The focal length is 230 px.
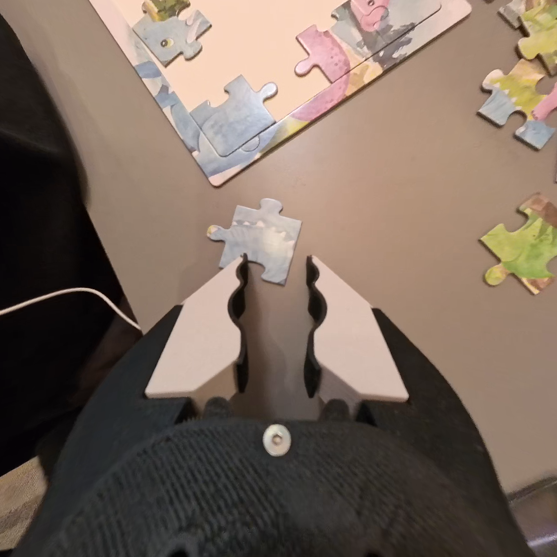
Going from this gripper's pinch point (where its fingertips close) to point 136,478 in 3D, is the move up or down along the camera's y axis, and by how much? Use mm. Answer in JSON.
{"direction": "down", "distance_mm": 52}

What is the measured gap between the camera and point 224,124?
0.170 metres

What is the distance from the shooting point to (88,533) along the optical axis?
1.51 inches

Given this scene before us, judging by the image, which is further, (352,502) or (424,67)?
(424,67)

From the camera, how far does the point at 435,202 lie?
0.502 ft

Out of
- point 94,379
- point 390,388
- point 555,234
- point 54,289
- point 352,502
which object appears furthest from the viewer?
point 94,379

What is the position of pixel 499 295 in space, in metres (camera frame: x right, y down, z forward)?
(0.137, 0.010, 0.144)

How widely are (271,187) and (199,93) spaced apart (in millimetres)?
92

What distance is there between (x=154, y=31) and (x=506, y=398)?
13.89 inches

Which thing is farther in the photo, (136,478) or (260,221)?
(260,221)

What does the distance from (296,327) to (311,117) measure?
0.479ft

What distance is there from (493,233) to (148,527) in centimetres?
20.3

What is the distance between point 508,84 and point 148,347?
0.846ft

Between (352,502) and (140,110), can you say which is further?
(140,110)

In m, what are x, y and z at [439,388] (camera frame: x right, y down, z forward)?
(0.044, 0.030, 0.064)

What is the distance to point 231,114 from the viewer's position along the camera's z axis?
0.557 feet

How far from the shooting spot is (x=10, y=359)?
0.165 meters

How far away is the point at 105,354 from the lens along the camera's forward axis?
208 mm

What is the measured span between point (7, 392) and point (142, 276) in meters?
0.137

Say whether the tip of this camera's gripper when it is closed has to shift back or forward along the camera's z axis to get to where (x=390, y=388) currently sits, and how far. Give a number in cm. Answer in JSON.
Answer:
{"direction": "back", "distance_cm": 8.9}

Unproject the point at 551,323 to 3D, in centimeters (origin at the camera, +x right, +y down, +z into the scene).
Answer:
(16.4, 2.7, 14.0)

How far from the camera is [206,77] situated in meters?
0.175

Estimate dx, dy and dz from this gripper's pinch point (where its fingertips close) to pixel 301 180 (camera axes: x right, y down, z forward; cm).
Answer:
(1.6, -5.4, 1.0)

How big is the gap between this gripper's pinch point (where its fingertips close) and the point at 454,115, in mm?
152

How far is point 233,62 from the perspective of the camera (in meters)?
0.174

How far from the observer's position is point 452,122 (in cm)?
15.7

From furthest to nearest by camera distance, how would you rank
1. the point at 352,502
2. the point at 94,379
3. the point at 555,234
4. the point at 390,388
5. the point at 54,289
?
the point at 94,379 → the point at 54,289 → the point at 555,234 → the point at 390,388 → the point at 352,502
